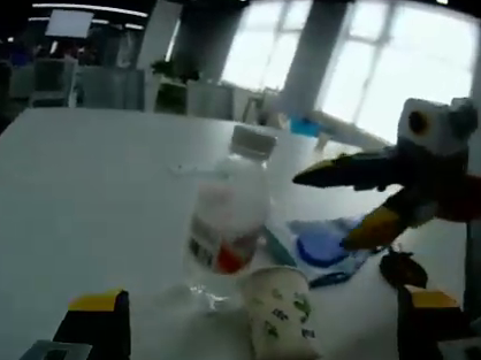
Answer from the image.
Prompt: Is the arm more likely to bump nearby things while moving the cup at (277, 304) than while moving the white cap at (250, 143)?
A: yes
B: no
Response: A

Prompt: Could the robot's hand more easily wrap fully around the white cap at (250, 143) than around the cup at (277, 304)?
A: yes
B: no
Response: A

